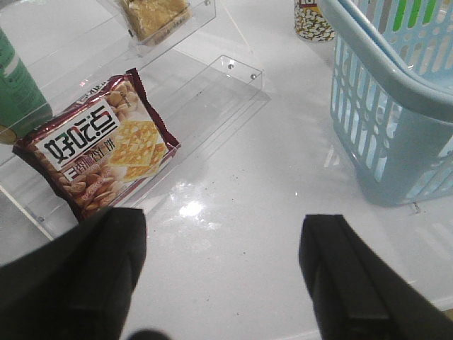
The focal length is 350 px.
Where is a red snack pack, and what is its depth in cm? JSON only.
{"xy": [109, 142], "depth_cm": 37.2}
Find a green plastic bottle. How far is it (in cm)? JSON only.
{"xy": [25, 109], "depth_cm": 34.3}
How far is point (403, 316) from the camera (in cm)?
6.8
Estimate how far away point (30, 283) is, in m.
0.07
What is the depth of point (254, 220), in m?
0.39
